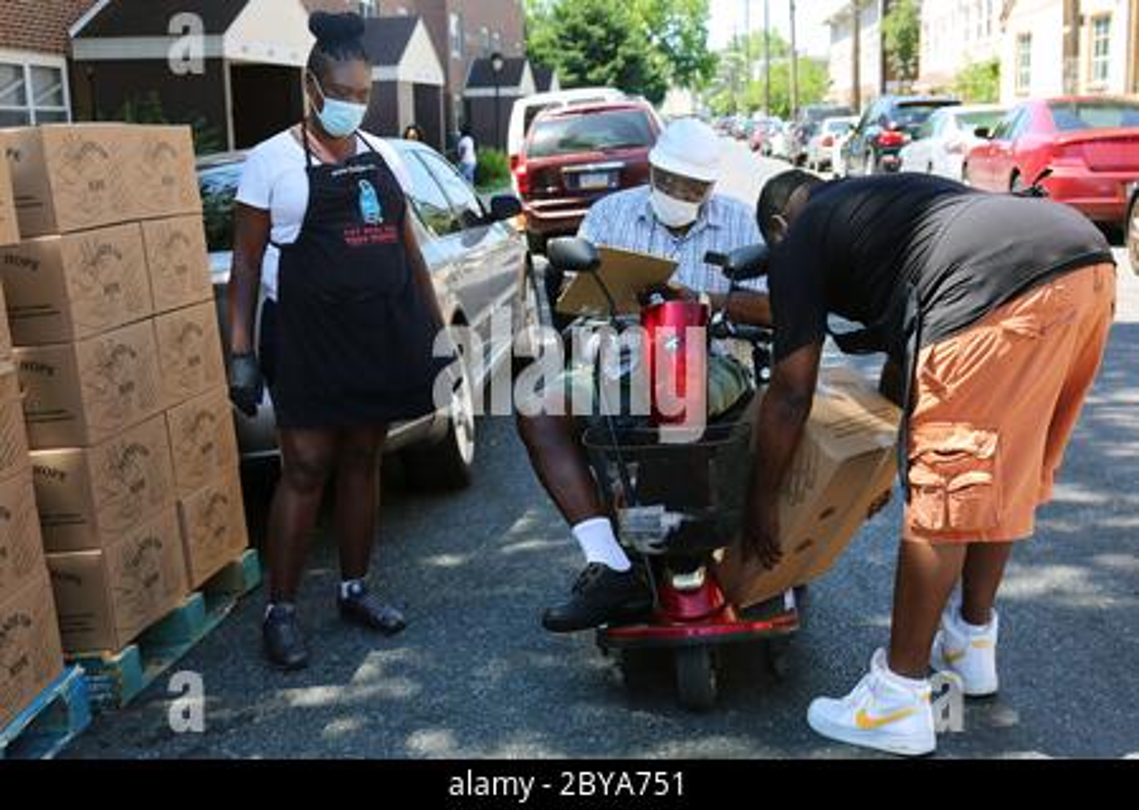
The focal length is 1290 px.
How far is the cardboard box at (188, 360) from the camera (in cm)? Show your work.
Edge pixels: (185, 307), (195, 397)
True size ≈ 30.9 cm
Size in the image = √((195 − 185)² + (397 − 307)²) = 91 px
Distance = focal length × true size ÷ size in the image = 1290 × 30.9 ÷ 91 = 438.0 cm
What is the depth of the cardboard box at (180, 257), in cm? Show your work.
Edge pixels: (170, 217), (184, 307)
True size ≈ 30.9 cm
Size in the image = √((184 − 170)² + (307 − 217)²) = 91 px
Distance = focal length × true size ÷ size in the image = 1290 × 30.9 ÷ 91 = 438.0 cm
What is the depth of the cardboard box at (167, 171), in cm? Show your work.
Edge pixels: (156, 124), (169, 216)
True size ≈ 31.1 cm
Size in the image = √((169 − 156)² + (216 − 124)²) = 93 px
Distance = focal length × true size ÷ size in the image = 1290 × 31.1 ÷ 93 = 431.4 cm
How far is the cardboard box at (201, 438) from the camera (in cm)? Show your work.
Edge pixels: (195, 397), (208, 483)
True size ≈ 30.2 cm
Size in the image = √((208 − 195)² + (483 − 397)²) = 87 px
Distance = focal length × true size ÷ size in the image = 1290 × 30.2 ÷ 87 = 447.8 cm
